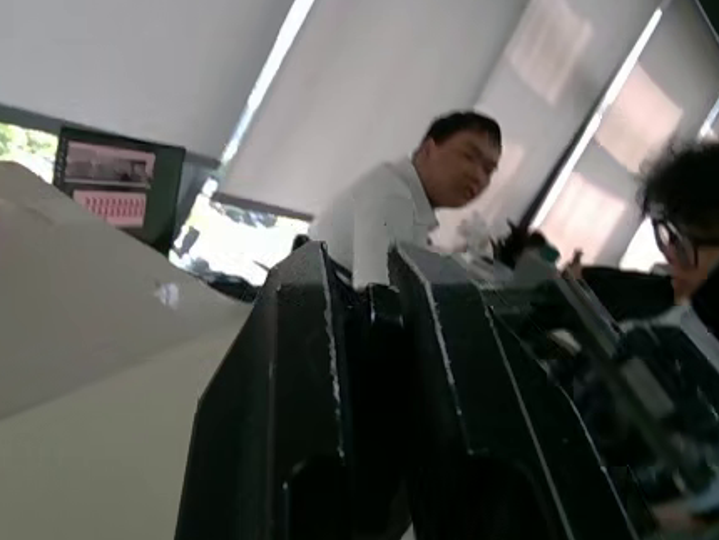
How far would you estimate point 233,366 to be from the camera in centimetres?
6.9

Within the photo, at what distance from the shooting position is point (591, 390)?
222mm

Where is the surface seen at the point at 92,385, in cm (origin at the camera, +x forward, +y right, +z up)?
(46.3, -19.1, -8.2)

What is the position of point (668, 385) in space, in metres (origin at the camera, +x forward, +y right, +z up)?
(0.219, 0.097, -0.036)

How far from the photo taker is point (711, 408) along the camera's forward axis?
0.217 metres

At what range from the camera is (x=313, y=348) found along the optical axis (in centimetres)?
6.8

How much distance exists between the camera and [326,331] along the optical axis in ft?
0.232

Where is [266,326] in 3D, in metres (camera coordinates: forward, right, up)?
(0.071, -0.010, -0.006)

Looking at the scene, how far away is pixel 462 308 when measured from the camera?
0.252 ft

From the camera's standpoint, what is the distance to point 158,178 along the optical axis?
1206 mm

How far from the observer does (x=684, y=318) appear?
0.759 ft

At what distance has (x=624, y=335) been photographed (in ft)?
0.745
